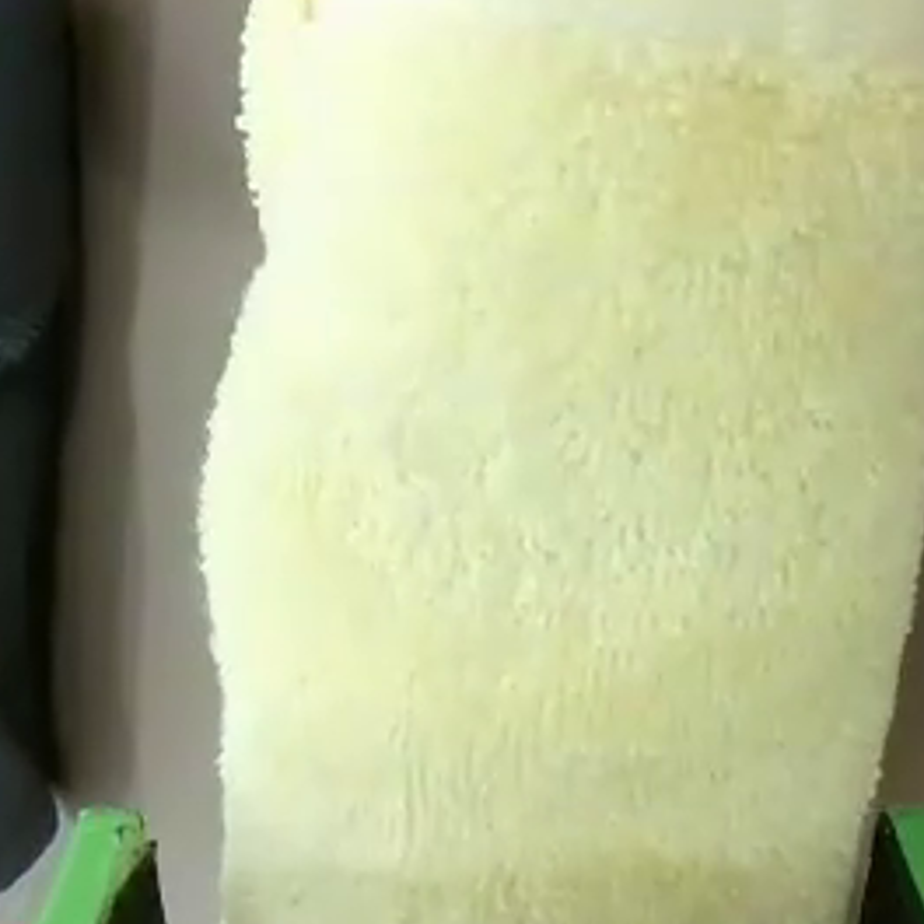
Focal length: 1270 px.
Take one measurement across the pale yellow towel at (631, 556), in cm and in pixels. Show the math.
Actual span ≈ 7.6 cm
Opposite edges: (202, 517), (913, 582)
Apparent span = √((913 - 202)² + (582 - 517)²) = 714 px
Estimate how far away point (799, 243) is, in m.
0.115
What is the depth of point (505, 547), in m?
0.121
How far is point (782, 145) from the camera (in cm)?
11.3
